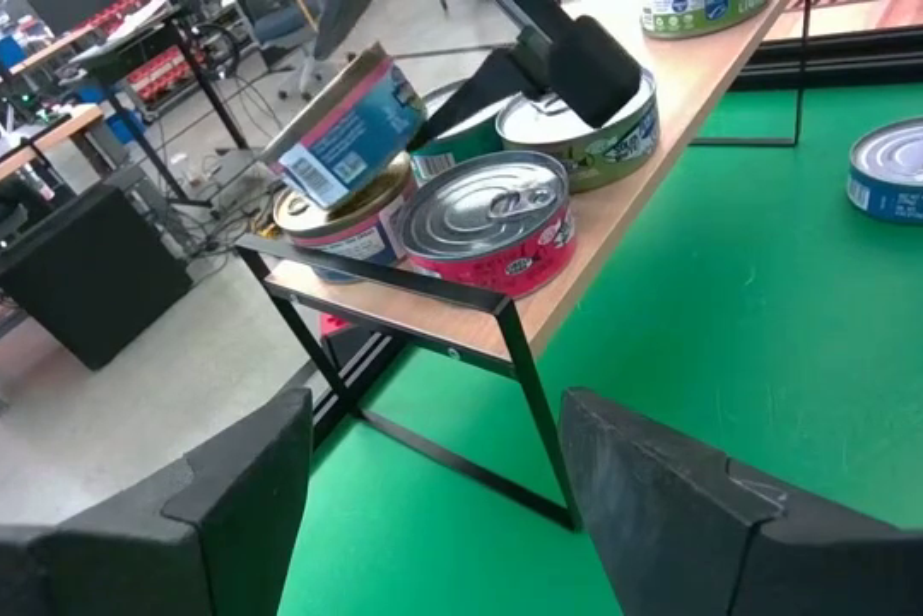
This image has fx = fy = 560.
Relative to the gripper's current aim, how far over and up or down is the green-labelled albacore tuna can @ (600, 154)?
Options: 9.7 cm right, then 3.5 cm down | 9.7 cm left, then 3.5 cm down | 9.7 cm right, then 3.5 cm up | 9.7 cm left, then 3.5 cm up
9.7 cm right, then 3.5 cm up

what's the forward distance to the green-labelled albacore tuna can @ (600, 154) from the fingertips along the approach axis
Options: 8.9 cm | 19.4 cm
19.4 cm

